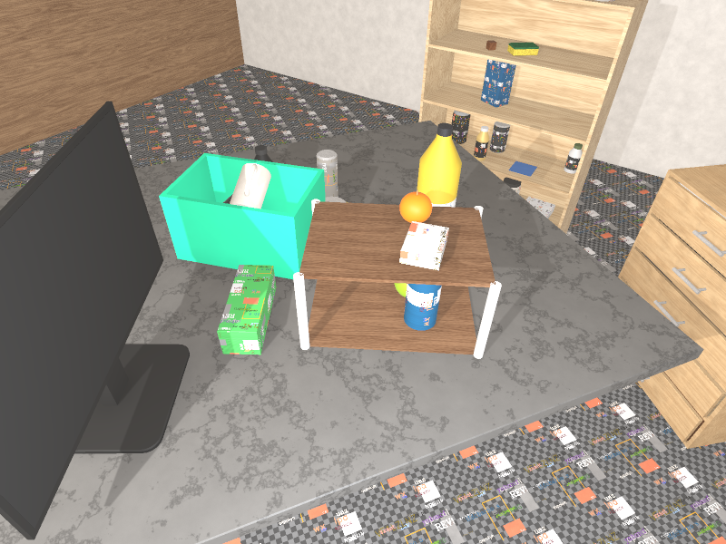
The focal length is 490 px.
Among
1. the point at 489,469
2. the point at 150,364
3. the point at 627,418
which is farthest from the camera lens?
the point at 627,418

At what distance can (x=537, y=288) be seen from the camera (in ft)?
3.549

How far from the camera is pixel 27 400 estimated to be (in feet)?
1.922

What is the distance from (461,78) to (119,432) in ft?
6.307

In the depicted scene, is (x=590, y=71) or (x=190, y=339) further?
(x=590, y=71)

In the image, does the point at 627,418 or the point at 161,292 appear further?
the point at 627,418

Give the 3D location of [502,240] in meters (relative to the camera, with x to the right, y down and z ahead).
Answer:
(0.344, -0.077, 1.214)

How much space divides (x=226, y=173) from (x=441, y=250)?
0.616 meters

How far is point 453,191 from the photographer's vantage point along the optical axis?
1.043 metres

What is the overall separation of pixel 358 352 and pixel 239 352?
0.224 m

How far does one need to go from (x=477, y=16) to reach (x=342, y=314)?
1544 millimetres

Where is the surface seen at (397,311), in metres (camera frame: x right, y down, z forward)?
(0.070, 0.081, 1.013)

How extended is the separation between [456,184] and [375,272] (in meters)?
0.322

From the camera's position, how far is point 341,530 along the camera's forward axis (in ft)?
4.453

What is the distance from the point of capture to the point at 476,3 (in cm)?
193.6

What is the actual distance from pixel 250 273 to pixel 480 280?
1.528ft

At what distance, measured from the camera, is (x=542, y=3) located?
1.809 m

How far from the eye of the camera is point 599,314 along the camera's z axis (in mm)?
1025

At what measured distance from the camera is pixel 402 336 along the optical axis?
0.961 meters

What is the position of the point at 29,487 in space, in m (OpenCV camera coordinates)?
(-0.400, 0.258, 0.589)

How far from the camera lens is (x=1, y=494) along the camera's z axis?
21.35 inches

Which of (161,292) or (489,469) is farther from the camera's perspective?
(489,469)

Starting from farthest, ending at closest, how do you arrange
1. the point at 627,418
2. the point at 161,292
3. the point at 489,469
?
the point at 627,418
the point at 489,469
the point at 161,292
